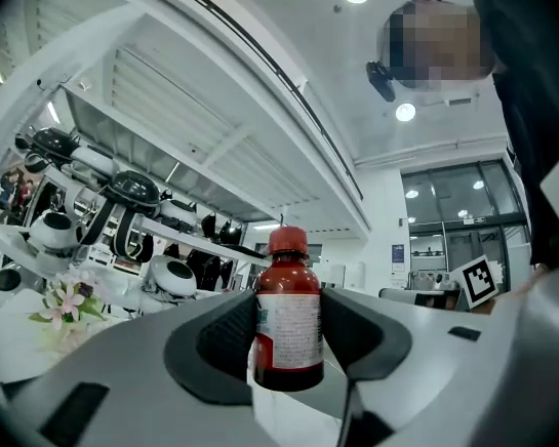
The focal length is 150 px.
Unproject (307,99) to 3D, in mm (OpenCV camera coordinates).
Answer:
(530, -2474, 2538)

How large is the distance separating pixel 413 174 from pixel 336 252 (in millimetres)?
3323

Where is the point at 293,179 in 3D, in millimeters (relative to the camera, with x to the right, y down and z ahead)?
(235, -726, 2496)

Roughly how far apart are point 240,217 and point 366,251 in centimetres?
337.3

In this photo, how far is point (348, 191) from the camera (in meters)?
2.462

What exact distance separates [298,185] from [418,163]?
3.700 meters

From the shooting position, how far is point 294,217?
13.001 feet

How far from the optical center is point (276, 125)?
51.55 inches

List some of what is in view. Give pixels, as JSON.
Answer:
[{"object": "bottle", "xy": [287, 311]}]

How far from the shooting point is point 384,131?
3.231 m

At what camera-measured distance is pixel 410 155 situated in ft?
10.665

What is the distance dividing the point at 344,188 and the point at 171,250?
2.496 m

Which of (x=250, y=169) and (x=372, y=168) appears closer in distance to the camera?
(x=250, y=169)

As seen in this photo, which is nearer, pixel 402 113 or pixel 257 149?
pixel 257 149

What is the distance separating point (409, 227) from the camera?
3.212 meters

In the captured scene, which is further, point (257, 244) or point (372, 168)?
point (257, 244)

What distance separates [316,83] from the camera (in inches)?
98.41

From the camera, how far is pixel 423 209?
312.1cm
